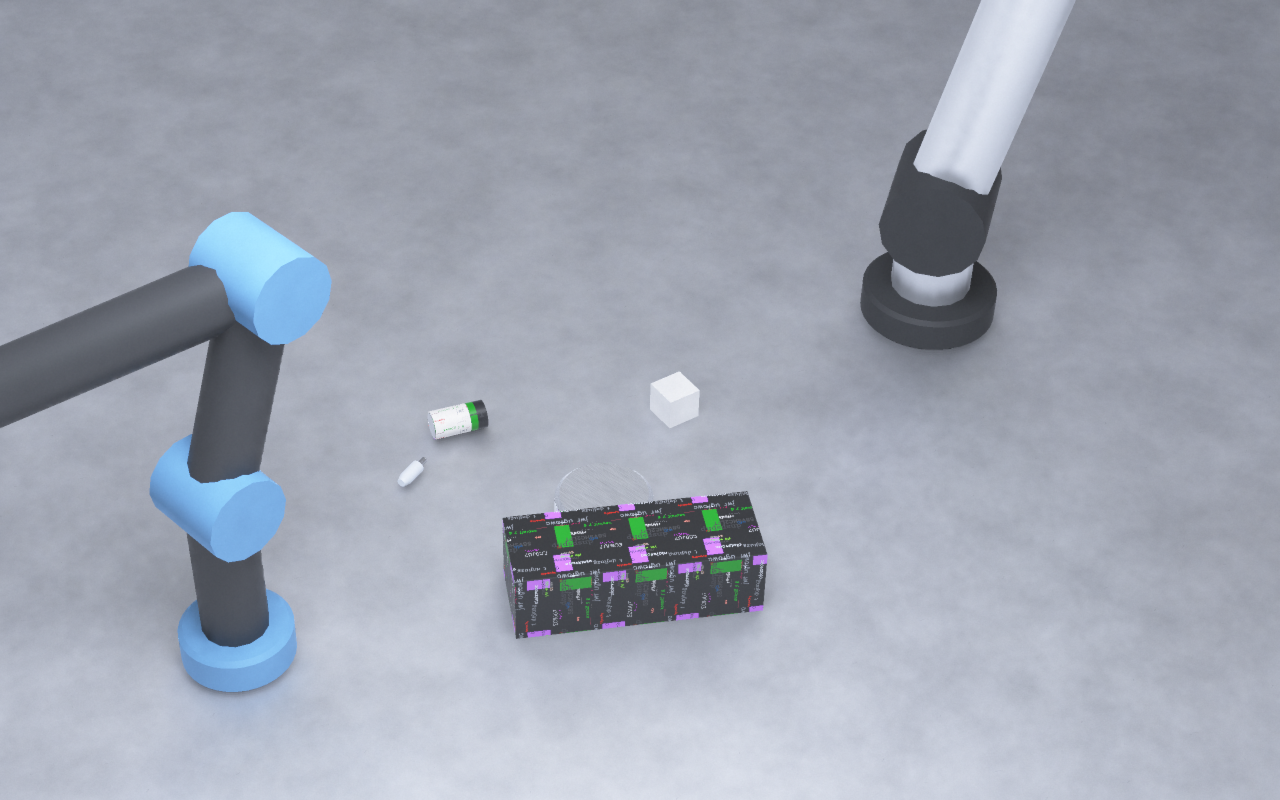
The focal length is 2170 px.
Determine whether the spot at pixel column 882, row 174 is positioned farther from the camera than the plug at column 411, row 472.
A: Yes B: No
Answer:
A
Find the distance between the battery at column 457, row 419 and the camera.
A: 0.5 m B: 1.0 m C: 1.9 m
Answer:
C
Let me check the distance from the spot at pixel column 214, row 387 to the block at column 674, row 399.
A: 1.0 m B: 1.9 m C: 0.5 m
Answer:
C
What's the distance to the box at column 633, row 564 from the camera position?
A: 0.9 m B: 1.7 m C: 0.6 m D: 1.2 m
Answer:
B
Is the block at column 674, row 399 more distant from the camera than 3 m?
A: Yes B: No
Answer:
B
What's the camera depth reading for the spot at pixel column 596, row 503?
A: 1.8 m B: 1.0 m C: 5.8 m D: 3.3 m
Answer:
A
